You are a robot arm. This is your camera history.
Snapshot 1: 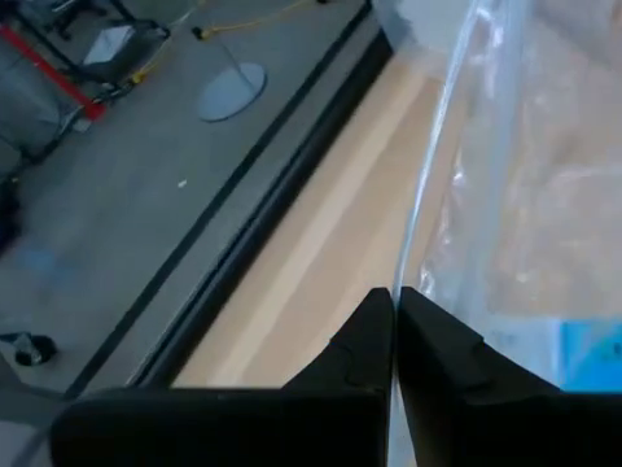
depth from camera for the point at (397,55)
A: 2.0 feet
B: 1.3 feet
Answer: B
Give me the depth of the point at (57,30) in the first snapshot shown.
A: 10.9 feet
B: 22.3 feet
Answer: A
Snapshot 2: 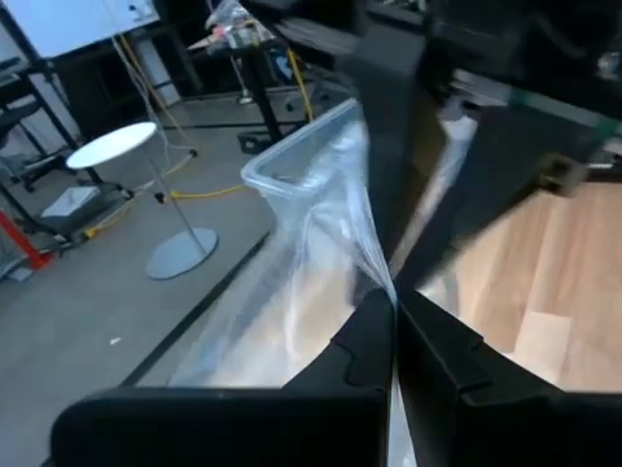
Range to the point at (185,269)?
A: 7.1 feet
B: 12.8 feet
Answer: A
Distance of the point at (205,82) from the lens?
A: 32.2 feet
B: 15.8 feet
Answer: B
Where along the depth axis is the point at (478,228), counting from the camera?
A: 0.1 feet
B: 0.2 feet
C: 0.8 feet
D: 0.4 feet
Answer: D
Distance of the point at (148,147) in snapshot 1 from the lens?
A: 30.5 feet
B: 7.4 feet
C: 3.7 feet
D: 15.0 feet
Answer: B
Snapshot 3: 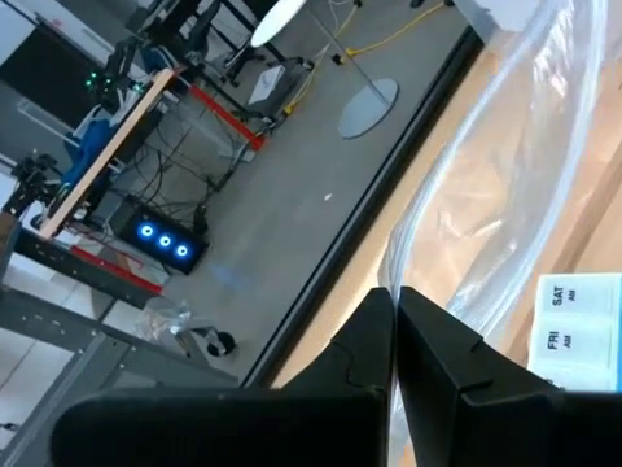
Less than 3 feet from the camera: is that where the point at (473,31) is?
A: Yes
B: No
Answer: A
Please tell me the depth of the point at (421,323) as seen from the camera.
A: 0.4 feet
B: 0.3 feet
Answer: B
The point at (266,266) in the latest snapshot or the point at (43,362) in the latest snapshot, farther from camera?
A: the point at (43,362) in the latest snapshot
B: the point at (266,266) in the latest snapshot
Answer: A
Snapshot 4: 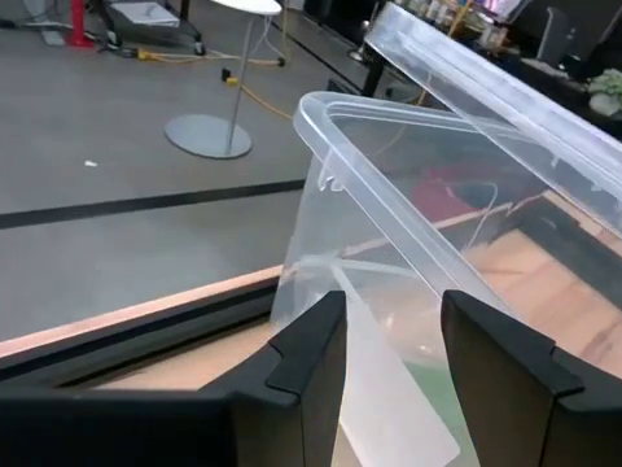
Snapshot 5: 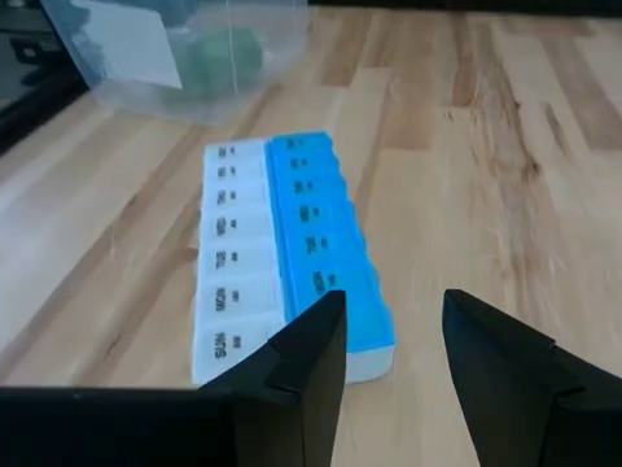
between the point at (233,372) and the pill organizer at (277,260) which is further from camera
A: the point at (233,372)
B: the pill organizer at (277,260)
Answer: B
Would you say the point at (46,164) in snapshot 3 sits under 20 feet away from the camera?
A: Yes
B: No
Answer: A
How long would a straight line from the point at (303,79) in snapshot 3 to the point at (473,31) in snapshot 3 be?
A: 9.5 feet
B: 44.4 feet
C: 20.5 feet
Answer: A
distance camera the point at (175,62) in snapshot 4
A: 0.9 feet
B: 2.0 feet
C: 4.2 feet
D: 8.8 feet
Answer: D
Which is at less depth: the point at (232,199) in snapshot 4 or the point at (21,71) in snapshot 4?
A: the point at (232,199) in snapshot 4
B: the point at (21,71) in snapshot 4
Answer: A
